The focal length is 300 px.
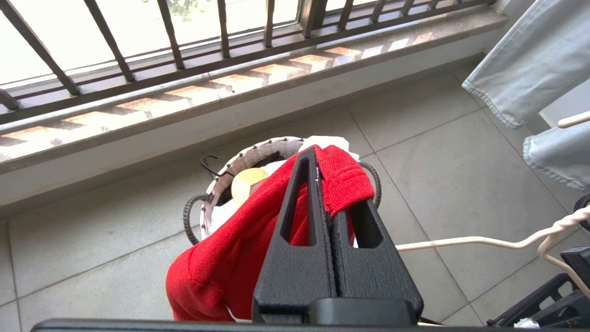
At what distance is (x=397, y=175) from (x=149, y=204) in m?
0.886

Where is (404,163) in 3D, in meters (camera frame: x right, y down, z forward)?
(0.431, -0.028, 1.185)

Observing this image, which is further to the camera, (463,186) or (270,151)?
(463,186)

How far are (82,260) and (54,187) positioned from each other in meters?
0.233

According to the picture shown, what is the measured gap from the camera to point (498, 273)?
3.431 feet

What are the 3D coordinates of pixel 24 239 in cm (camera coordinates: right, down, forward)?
(-78.0, 19.6, 85.4)

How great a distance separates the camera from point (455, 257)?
1.051 metres

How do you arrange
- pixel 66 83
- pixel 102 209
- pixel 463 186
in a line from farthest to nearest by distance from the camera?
pixel 463 186
pixel 102 209
pixel 66 83

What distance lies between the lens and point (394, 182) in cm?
115.0

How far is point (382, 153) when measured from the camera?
1.193 metres

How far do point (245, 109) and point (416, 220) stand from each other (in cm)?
73.1

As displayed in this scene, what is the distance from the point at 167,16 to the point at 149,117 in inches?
11.27

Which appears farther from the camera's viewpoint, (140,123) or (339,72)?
(339,72)

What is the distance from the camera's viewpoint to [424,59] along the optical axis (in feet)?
4.188

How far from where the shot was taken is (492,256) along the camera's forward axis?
42.10 inches

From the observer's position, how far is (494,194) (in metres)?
1.187

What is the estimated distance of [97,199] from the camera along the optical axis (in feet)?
3.042
